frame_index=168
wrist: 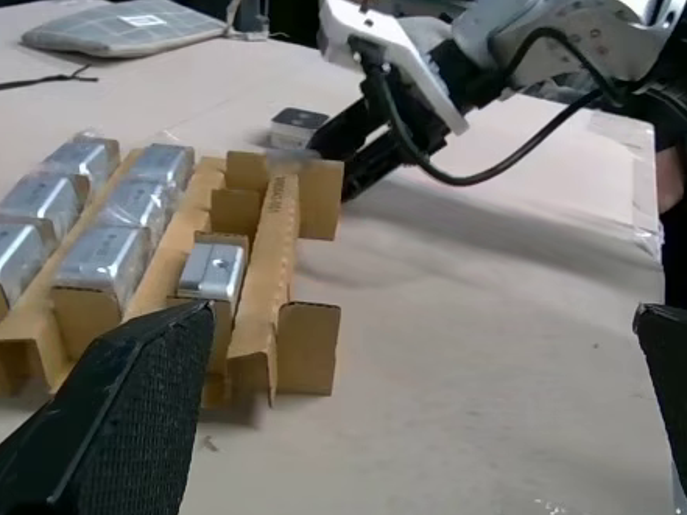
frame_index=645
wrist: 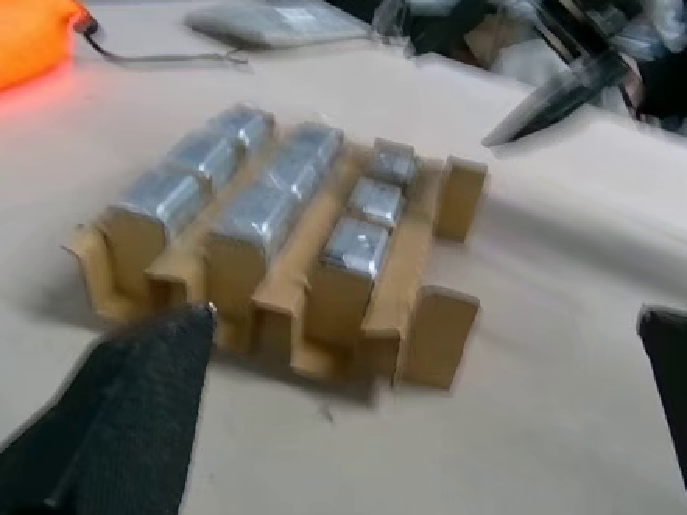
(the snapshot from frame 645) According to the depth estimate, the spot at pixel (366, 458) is 22.5 cm from the camera.
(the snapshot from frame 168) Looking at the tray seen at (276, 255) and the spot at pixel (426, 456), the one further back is the tray seen at (276, 255).
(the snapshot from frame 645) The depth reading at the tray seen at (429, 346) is 25.3 cm.
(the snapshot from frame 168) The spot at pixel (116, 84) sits 59.1 cm from the camera.
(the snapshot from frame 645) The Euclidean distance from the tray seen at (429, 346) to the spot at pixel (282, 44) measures 51.2 cm.
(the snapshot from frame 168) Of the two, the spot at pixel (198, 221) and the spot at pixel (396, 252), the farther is the spot at pixel (396, 252).
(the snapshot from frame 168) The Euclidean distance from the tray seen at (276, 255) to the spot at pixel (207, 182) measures 8.7 cm.
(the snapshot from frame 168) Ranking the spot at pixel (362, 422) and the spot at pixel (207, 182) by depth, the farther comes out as the spot at pixel (207, 182).
